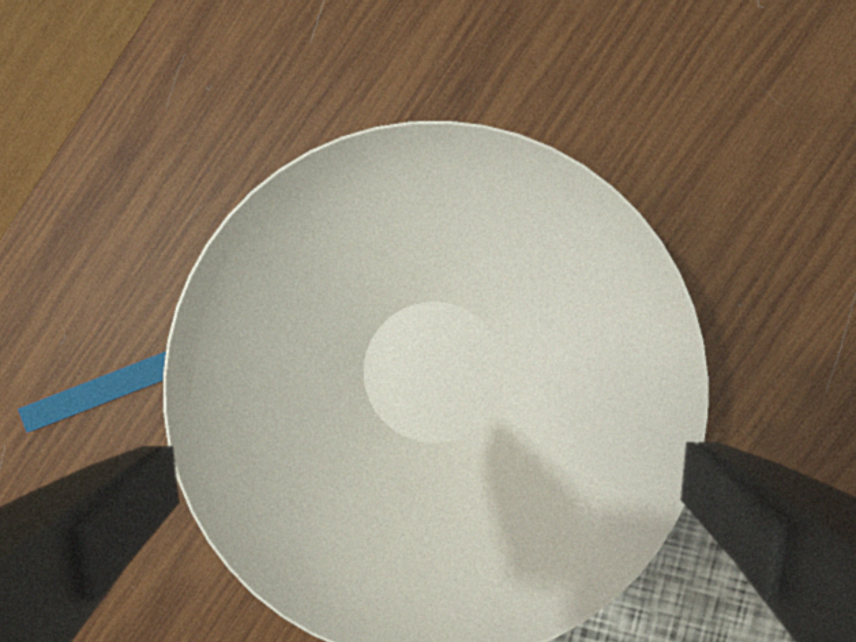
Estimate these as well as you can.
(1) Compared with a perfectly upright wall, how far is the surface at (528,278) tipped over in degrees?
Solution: 41 degrees
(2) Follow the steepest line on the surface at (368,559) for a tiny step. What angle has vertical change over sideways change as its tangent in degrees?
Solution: 55 degrees
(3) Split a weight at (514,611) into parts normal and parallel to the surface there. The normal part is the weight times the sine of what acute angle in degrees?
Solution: 27 degrees
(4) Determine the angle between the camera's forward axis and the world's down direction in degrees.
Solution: 2 degrees
